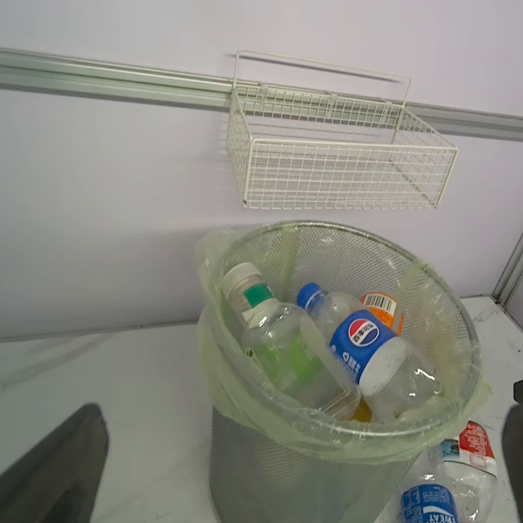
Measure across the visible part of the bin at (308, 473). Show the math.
Actual size ≈ 23.5 cm
Opposite edges: (211, 398), (481, 377)
Size in the image = √((481 − 211)² + (398 − 377)²) = 271 px
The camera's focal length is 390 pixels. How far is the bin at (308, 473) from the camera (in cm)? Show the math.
Distance from the camera = focal length × actual size ÷ size in the image = 390 × 23.5 ÷ 271 = 33.8 cm
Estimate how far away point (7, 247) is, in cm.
55.1
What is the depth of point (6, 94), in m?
0.46
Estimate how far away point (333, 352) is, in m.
0.35
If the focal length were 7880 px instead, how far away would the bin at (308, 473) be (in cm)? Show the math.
Distance from the camera = focal length × actual size ÷ size in the image = 7880 × 23.5 ÷ 271 = 683.3 cm
